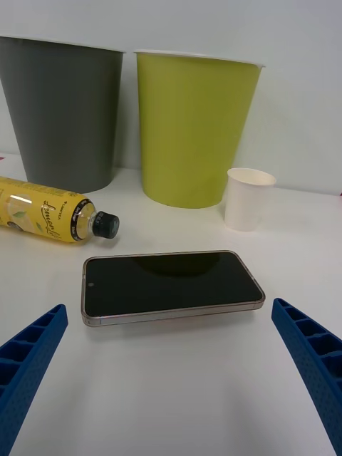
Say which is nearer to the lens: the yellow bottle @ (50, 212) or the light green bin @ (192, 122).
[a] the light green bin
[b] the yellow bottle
b
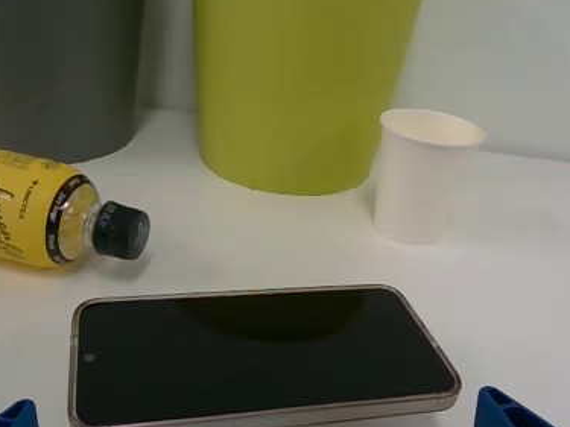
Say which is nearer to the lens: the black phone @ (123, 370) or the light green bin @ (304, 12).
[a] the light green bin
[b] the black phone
b
